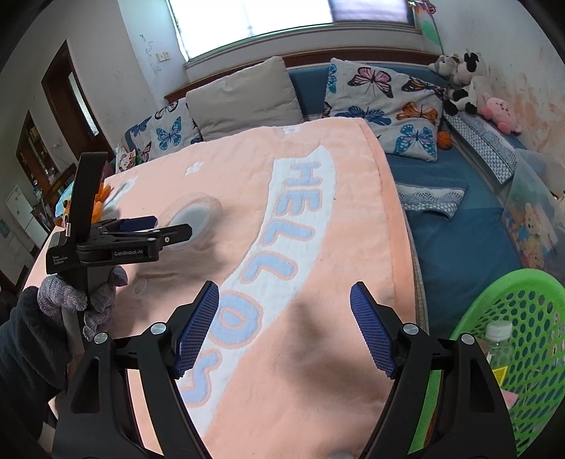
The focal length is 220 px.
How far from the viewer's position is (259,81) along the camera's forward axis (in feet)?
2.863

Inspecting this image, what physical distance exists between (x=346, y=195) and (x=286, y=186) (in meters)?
0.082

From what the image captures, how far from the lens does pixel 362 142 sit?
12.74 inches

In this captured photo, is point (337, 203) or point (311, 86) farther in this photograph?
point (311, 86)

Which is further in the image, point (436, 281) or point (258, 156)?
point (436, 281)

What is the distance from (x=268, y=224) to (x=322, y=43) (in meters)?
1.750

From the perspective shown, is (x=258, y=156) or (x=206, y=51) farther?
(x=206, y=51)

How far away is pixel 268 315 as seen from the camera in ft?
0.574

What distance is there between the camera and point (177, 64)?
1354 mm

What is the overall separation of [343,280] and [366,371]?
0.266 ft

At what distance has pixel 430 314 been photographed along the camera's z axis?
1.233 feet

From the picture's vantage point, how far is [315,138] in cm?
36.7

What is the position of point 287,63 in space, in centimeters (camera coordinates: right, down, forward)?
(1.6, -103.1, 108.2)

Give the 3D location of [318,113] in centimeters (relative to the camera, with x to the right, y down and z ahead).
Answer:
(17.4, -58.8, 100.4)

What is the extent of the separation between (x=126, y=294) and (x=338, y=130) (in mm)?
436

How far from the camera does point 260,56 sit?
1.364 metres

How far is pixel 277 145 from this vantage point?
1.242 feet
